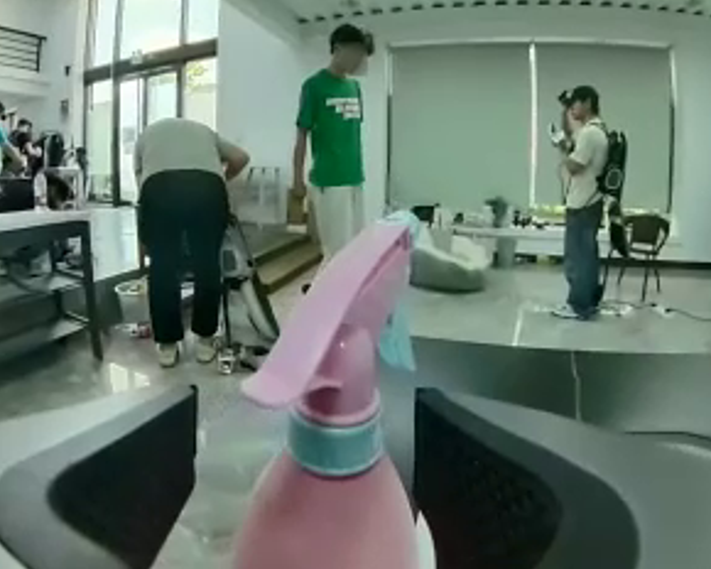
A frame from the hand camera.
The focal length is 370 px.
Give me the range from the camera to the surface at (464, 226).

165.8 inches or so.

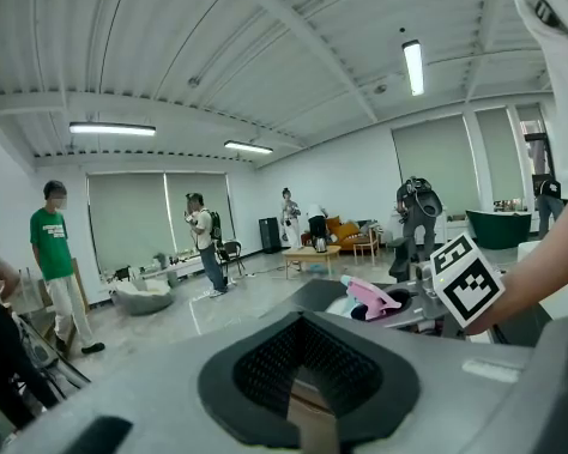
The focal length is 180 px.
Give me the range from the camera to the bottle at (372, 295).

9.3 inches or so.

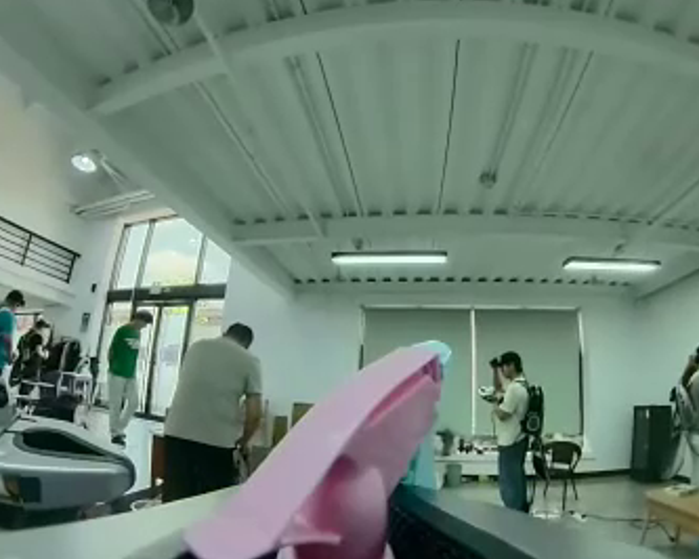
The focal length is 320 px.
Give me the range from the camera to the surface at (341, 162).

99.0 inches or so.

